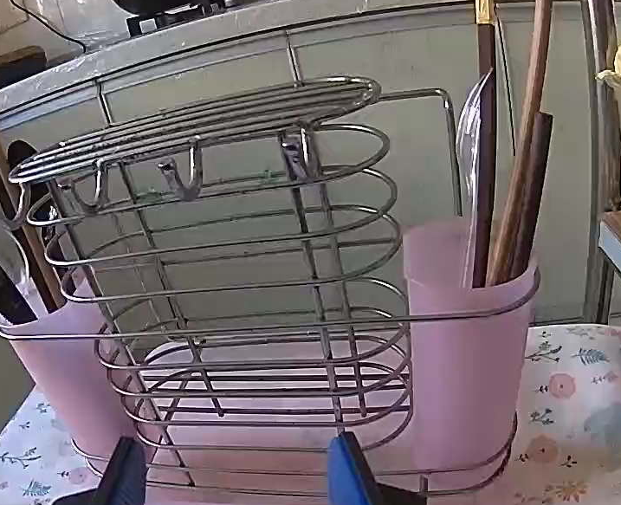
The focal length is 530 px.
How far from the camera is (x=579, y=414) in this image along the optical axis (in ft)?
1.039

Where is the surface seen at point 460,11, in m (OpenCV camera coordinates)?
(0.283, -0.443, 0.886)

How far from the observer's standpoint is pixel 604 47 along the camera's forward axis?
470 millimetres

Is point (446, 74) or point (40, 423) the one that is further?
point (446, 74)

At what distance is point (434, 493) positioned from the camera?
258 millimetres

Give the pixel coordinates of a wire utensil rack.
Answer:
[236,281]

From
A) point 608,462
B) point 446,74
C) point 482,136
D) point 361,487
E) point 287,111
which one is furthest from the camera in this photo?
point 446,74

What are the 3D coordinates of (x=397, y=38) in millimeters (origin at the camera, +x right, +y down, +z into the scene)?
(166, -393, 920)

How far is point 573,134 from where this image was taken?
958 mm

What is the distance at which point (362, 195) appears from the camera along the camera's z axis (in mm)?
1062

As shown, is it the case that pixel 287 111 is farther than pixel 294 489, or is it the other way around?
pixel 294 489

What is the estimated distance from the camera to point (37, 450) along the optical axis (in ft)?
1.232

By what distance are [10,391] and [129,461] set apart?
1250 mm

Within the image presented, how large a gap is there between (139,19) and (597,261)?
3.634 feet

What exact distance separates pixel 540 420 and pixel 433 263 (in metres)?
0.185

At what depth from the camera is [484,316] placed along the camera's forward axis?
0.202 metres

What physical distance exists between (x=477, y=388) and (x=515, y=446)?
12.9 cm

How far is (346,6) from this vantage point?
2.936ft
